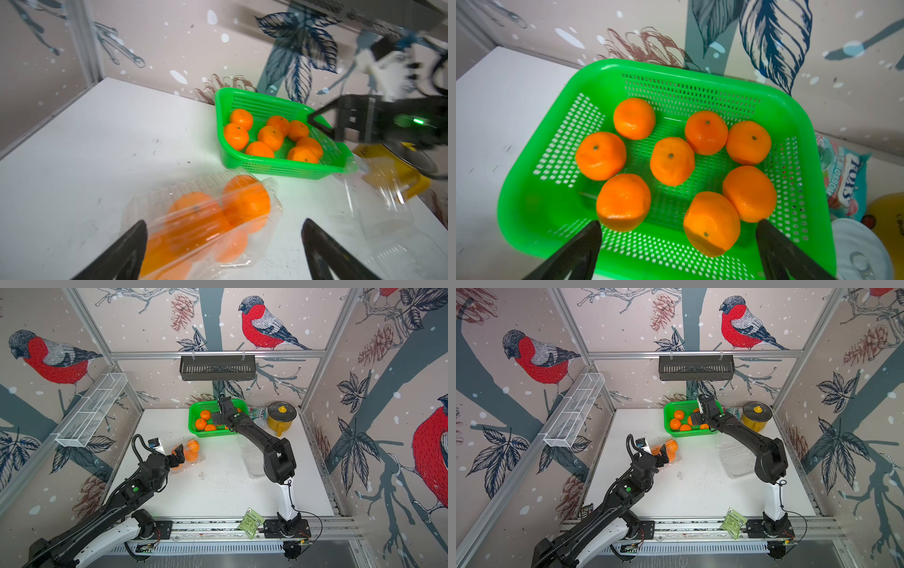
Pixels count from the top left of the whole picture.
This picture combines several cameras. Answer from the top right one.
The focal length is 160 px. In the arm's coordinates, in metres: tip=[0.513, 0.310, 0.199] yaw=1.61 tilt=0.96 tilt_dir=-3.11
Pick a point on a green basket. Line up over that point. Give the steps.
Green basket: at (528, 193)
Going straight down, the gripper lands at: (678, 229)
Error right in the image: about -0.186 m
Error up in the image: about 0.033 m
Image right, in the arm's axes = (cos(yaw), sin(yaw)) = (cos(1.61), sin(1.61)) = (-0.039, 0.999)
Image up, in the arm's axes = (-sin(yaw), cos(yaw)) = (-0.999, -0.039)
Move = error right * image right + error up * image up = -0.186 * (-0.039, 0.999) + 0.033 * (-0.999, -0.039) = (-0.026, -0.187) m
Target = tip + move = (0.513, 0.310) + (-0.026, -0.187) = (0.487, 0.123) m
Length of the move = sqrt((-0.026)^2 + (-0.187)^2) = 0.189 m
Already lined up (within 0.02 m)? 0.189 >= 0.02, so no
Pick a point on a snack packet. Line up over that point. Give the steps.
Snack packet: at (843, 174)
Going straight down, the gripper lands at: (678, 229)
Error right in the image: about 0.280 m
Error up in the image: about 0.078 m
Image right, in the arm's axes = (cos(yaw), sin(yaw)) = (cos(1.61), sin(1.61)) = (-0.039, 0.999)
Image up, in the arm's axes = (-sin(yaw), cos(yaw)) = (-0.999, -0.039)
Move = error right * image right + error up * image up = 0.280 * (-0.039, 0.999) + 0.078 * (-0.999, -0.039) = (-0.089, 0.277) m
Target = tip + move = (0.513, 0.310) + (-0.089, 0.277) = (0.424, 0.587) m
Length of the move = sqrt((-0.089)^2 + 0.277^2) = 0.291 m
Already lined up (within 0.02 m)? 0.291 >= 0.02, so no
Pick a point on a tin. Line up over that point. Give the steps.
Tin: at (858, 254)
Going straight down, the gripper lands at: (678, 229)
Error right in the image: about 0.223 m
Error up in the image: about -0.025 m
Image right, in the arm's axes = (cos(yaw), sin(yaw)) = (cos(1.61), sin(1.61)) = (-0.039, 0.999)
Image up, in the arm's axes = (-sin(yaw), cos(yaw)) = (-0.999, -0.039)
Move = error right * image right + error up * image up = 0.223 * (-0.039, 0.999) + (-0.025) * (-0.999, -0.039) = (0.016, 0.224) m
Target = tip + move = (0.513, 0.310) + (0.016, 0.224) = (0.529, 0.534) m
Length of the move = sqrt(0.016^2 + 0.224^2) = 0.225 m
Already lined up (within 0.02 m)? 0.225 >= 0.02, so no
